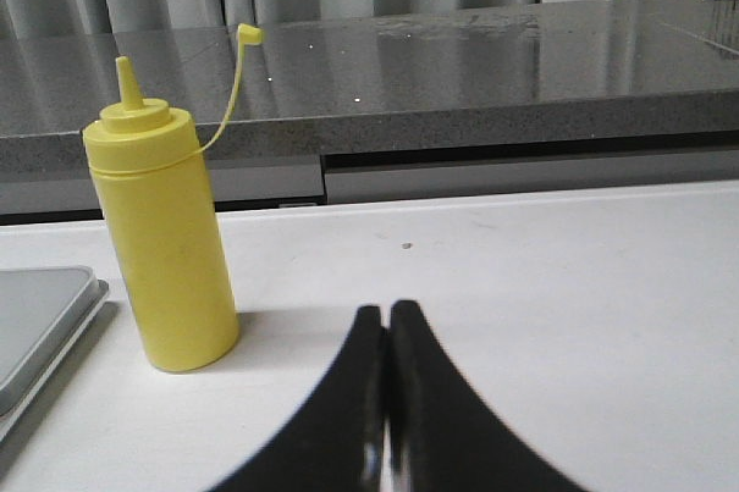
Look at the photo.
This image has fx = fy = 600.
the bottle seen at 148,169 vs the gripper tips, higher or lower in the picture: Higher.
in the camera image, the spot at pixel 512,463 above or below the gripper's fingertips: Below.
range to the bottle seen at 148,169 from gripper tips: 10 in.
